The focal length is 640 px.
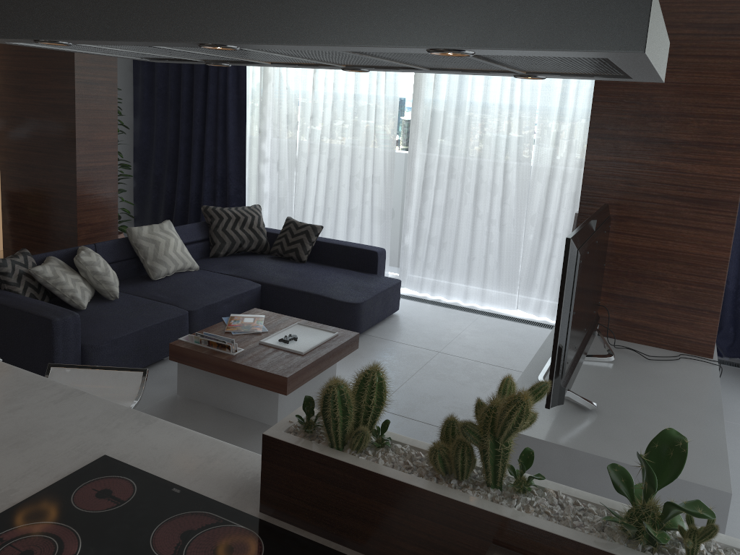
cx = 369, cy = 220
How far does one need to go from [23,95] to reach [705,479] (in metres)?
5.91

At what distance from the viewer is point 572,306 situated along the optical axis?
8.30 feet

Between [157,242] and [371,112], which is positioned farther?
[371,112]

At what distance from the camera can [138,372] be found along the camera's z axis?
2395 mm

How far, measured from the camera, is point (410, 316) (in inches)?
213

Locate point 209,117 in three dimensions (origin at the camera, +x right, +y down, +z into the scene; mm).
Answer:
(-1726, -1107, 6852)

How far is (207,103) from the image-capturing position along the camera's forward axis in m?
6.83

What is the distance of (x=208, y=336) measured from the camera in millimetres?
3610

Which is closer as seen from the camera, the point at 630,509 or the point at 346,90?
the point at 630,509

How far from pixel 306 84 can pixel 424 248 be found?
2.01 meters

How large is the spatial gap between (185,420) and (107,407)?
155cm

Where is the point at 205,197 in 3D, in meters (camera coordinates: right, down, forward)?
(-1.81, -0.25, 7.02)

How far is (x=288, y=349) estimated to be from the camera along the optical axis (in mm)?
3615

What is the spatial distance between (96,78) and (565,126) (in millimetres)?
4074

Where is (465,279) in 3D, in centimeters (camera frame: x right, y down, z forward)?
(87, 54, 583)

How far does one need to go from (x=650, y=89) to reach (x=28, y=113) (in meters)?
5.15

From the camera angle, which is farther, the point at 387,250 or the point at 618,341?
the point at 387,250

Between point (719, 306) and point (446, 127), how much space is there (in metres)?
2.91

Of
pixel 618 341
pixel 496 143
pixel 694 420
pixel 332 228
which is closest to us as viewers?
pixel 694 420

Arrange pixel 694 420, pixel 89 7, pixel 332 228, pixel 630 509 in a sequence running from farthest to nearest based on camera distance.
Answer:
1. pixel 332 228
2. pixel 694 420
3. pixel 630 509
4. pixel 89 7

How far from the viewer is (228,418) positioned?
351cm

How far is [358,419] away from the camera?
1.49m

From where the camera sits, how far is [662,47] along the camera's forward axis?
0.81 meters
